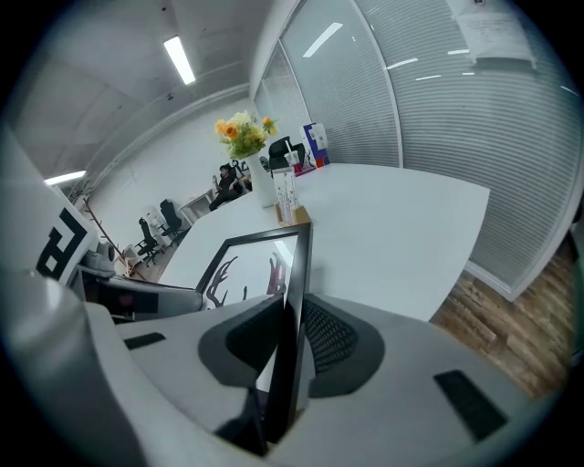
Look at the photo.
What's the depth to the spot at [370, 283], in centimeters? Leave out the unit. 16.5
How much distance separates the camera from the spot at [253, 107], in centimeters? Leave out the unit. 293.8
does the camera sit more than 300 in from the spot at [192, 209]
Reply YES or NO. NO
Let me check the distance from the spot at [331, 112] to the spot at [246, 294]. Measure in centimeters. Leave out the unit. 162.7
